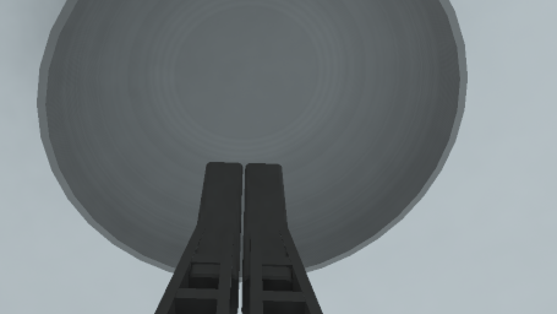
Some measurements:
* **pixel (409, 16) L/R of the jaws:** Right
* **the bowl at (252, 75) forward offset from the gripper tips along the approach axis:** 9.1 cm
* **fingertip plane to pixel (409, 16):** 7.2 cm
